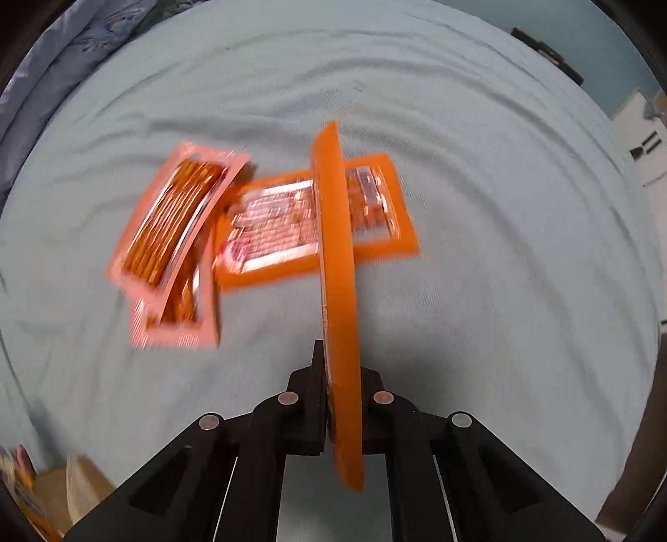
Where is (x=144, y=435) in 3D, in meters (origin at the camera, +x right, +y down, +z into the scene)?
(-0.120, 0.095, 0.109)

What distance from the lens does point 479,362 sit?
126 millimetres

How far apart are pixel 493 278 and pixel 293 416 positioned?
135mm

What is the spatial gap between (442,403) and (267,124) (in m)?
0.210

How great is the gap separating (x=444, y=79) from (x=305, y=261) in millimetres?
230

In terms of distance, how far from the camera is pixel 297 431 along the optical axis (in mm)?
64

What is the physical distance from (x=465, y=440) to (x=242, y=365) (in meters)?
0.108

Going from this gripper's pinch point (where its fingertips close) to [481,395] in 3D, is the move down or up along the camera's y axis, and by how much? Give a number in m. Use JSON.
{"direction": "down", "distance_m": 0.028}

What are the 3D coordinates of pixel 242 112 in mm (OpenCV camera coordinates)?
(-70, -130, 158)

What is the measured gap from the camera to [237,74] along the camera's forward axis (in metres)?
0.171

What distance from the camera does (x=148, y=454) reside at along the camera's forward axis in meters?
0.106

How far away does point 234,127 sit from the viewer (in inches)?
6.07

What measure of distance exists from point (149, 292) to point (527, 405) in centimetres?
23.9

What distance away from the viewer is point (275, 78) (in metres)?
0.168

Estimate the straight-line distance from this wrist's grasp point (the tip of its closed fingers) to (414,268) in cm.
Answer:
6.2

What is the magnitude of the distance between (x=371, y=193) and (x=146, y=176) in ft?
0.544

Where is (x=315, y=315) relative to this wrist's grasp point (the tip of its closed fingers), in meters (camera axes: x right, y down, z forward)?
(-0.010, -0.021, 0.001)

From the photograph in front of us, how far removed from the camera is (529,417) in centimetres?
11.8

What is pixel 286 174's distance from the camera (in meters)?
0.143

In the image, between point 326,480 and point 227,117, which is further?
point 227,117

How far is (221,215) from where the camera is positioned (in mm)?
135

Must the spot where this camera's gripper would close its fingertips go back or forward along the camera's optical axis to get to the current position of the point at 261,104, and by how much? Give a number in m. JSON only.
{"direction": "forward", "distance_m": 0.031}

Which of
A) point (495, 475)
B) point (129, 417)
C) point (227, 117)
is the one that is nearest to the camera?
point (495, 475)

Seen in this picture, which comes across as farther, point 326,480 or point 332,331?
point 326,480

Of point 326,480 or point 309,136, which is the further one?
point 309,136

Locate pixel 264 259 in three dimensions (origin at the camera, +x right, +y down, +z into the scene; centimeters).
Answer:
(-3.6, -1.3, 13.0)

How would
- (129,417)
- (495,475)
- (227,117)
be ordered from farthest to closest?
(227,117) → (129,417) → (495,475)
